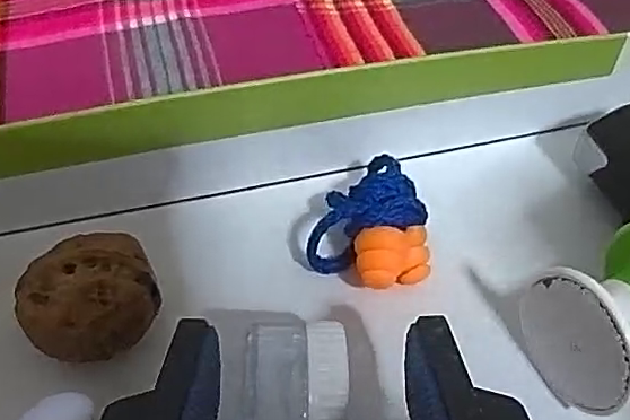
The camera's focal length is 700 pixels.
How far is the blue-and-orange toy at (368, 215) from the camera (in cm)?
15.6
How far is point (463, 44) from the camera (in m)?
0.22
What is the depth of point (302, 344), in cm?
11.8
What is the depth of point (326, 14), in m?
0.22
